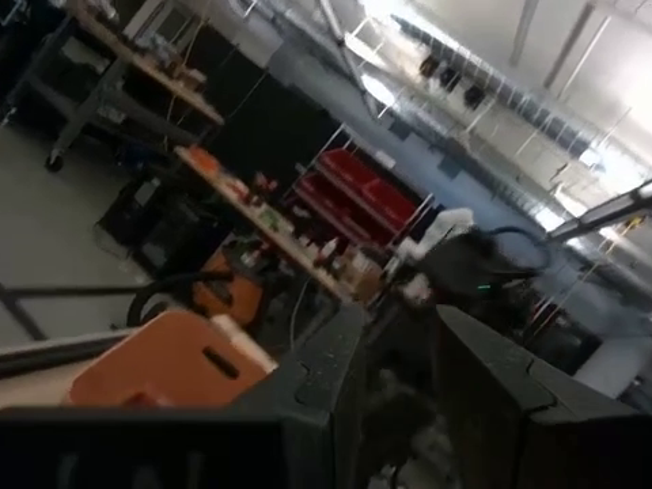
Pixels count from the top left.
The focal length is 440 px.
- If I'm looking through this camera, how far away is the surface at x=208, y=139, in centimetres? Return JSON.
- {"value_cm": 498.6}
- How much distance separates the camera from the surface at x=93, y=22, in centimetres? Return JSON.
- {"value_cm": 370.2}
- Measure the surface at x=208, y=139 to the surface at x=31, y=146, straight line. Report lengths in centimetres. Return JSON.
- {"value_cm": 168.3}
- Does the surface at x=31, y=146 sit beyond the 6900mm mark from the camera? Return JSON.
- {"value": false}
